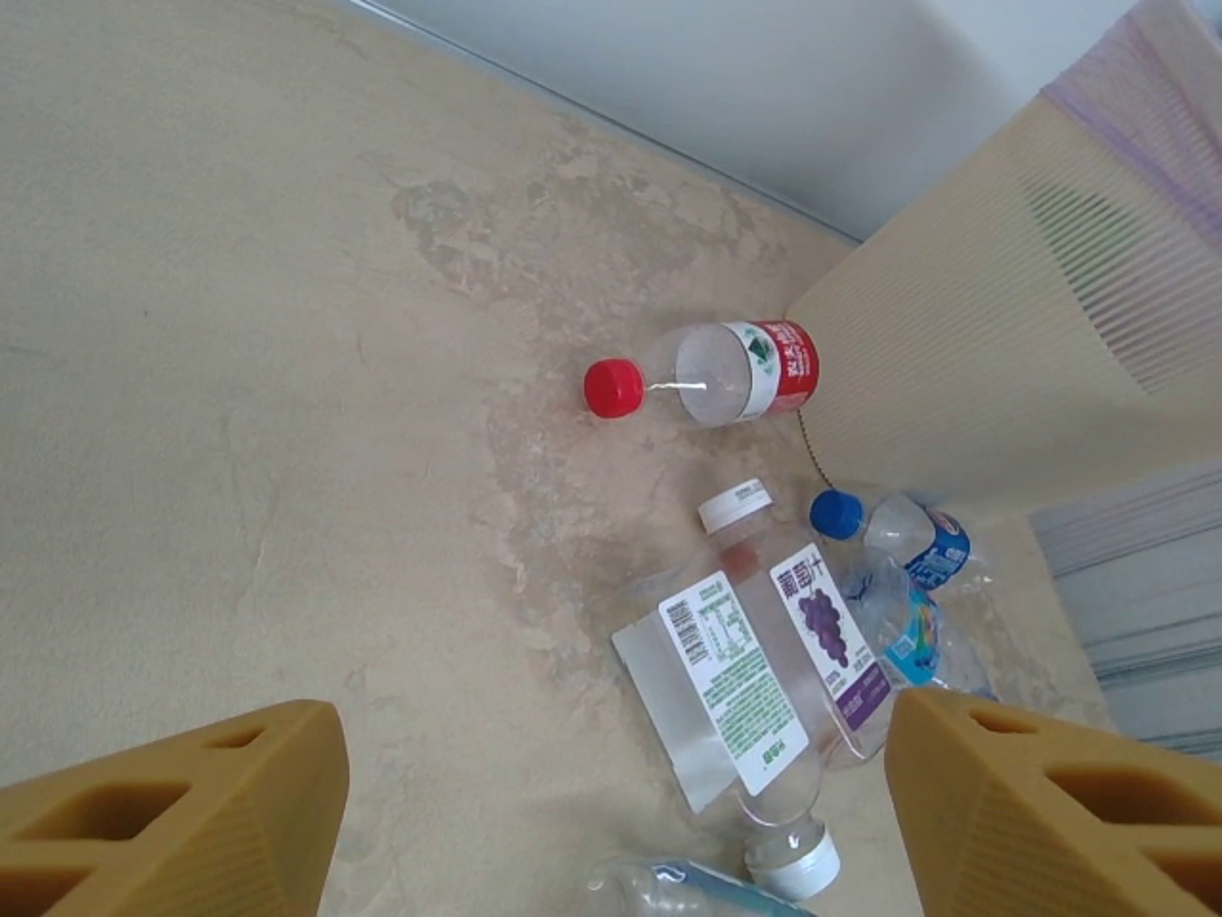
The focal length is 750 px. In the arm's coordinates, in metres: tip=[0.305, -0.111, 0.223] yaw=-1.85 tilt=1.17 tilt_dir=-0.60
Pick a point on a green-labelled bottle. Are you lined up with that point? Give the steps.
Green-labelled bottle: at (736, 690)
Where the gripper would land, going straight down: (212, 861)
Gap right in the image ≈ 0.197 m
Gap up in the image ≈ 0.081 m
Image right, in the arm's axes = (cos(yaw), sin(yaw)) = (cos(-1.85), sin(-1.85)) = (-0.276, -0.961)
Image up, in the arm's axes = (-sin(yaw), cos(yaw)) = (0.961, -0.276)
Move = gap right * image right + gap up * image up = 0.197 * (-0.276, -0.961) + 0.081 * (0.961, -0.276) = (0.023, -0.212) m
Goal = tip + move = (0.305, -0.111) + (0.023, -0.212) = (0.328, -0.323) m
Distance to move = sqrt(0.023^2 + (-0.212)^2) = 0.213 m
Lined up (within 0.02 m)? 0.213 >= 0.02, so no
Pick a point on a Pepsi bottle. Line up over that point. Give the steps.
Pepsi bottle: at (898, 541)
Where the gripper would land, going straight down: (212, 861)
Gap right in the image ≈ 0.356 m
Gap up in the image ≈ 0.207 m
Image right, in the arm's axes = (cos(yaw), sin(yaw)) = (cos(-1.85), sin(-1.85)) = (-0.276, -0.961)
Image up, in the arm's axes = (-sin(yaw), cos(yaw)) = (0.961, -0.276)
Move = gap right * image right + gap up * image up = 0.356 * (-0.276, -0.961) + 0.207 * (0.961, -0.276) = (0.101, -0.399) m
Goal = tip + move = (0.305, -0.111) + (0.101, -0.399) = (0.406, -0.510) m
Distance to move = sqrt(0.101^2 + (-0.399)^2) = 0.412 m
Lined up already (within 0.02 m)? 0.412 >= 0.02, so no
